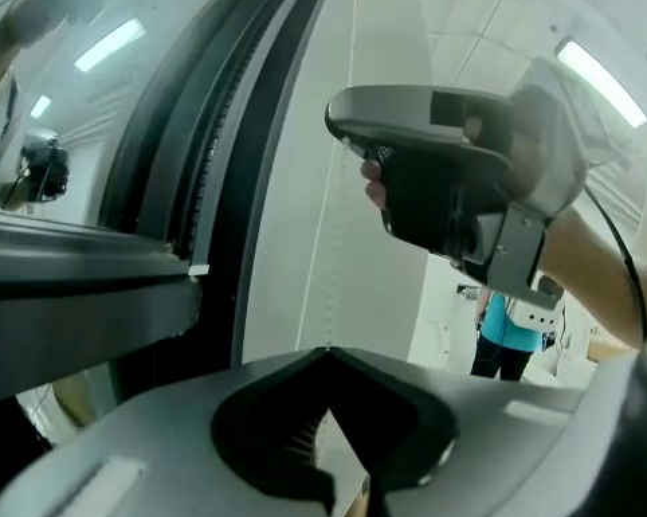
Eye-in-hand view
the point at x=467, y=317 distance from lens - 167 centimetres
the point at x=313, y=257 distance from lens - 26 centimetres
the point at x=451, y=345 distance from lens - 165 centimetres
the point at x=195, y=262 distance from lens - 20 centimetres
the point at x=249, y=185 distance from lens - 23 centimetres
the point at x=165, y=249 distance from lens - 18 centimetres
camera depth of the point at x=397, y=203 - 13 centimetres
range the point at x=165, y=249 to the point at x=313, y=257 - 17 centimetres
